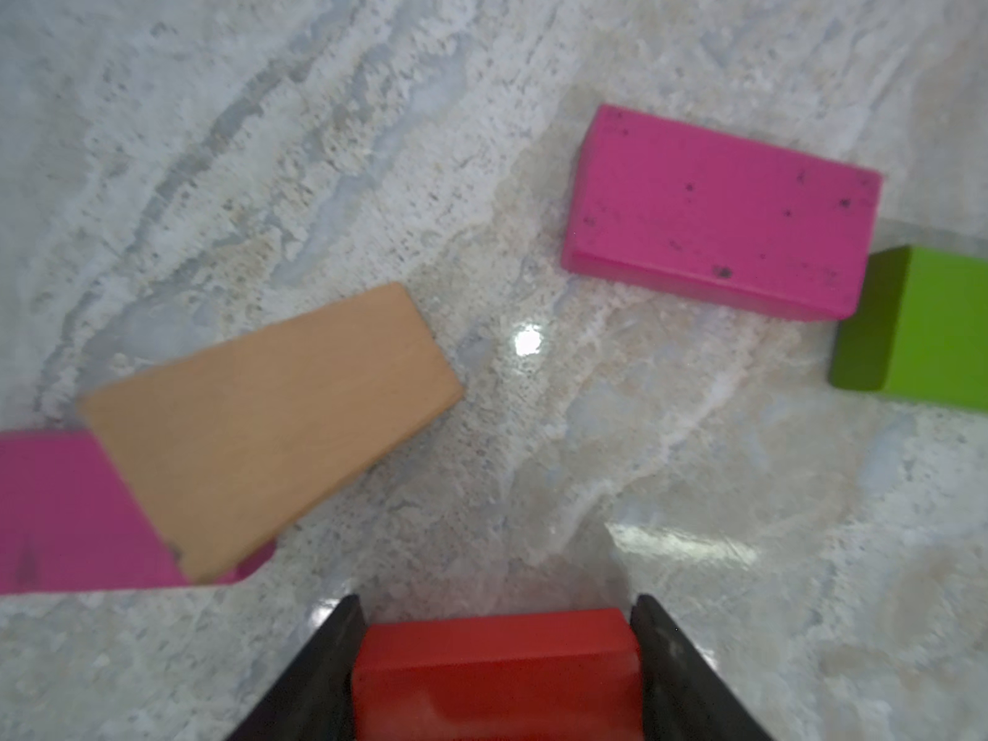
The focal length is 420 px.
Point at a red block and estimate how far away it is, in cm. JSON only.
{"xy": [511, 677], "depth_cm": 8.0}
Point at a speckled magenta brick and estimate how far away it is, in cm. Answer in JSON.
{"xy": [713, 217], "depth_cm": 8.3}
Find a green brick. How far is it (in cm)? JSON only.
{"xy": [972, 333], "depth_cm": 8.7}
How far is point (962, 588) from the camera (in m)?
0.10
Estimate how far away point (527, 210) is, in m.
0.10
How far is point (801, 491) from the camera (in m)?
0.10
